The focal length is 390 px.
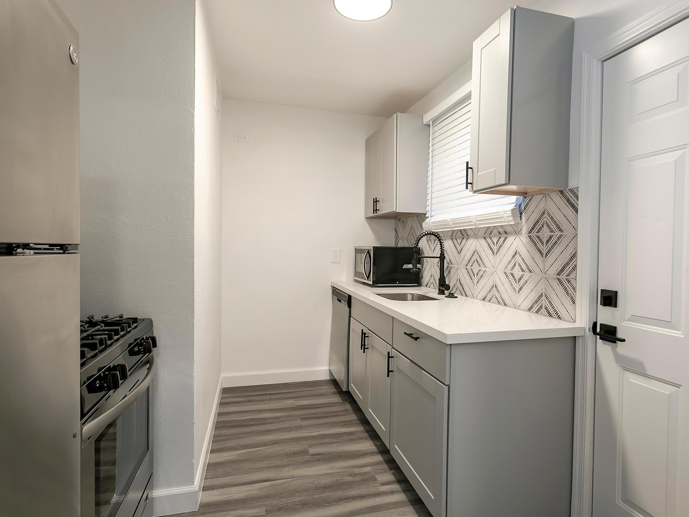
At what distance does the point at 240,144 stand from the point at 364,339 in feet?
6.61

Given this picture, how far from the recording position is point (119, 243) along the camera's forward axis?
5.43 feet

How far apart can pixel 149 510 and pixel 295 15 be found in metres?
2.51

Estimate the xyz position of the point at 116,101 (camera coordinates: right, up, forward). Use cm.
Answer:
(-95, 65, 164)

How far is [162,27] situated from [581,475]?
2582mm

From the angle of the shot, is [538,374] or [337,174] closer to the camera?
[538,374]

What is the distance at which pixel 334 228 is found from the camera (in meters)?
3.63

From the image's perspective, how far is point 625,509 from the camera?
4.73 ft

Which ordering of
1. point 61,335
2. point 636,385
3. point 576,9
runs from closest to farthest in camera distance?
point 61,335, point 636,385, point 576,9

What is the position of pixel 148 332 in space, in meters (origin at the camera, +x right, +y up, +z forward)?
(-0.81, -0.30, 1.63)

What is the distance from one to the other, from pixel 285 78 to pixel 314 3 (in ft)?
3.14

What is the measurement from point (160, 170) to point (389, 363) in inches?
57.2

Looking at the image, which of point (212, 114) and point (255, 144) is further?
point (255, 144)

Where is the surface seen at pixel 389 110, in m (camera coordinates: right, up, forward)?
(0.42, 1.38, 3.61)

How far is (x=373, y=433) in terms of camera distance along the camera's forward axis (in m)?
2.51

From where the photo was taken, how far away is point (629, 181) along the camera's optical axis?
1456 millimetres

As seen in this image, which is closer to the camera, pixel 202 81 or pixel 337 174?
pixel 202 81

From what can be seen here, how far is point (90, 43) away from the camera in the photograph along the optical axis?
1619mm

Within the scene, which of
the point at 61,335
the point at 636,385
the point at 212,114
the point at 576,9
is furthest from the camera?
the point at 212,114

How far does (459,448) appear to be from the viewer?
1491 mm

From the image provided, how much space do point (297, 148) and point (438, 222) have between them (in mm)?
1480

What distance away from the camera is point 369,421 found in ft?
8.18

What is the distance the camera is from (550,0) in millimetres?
1878
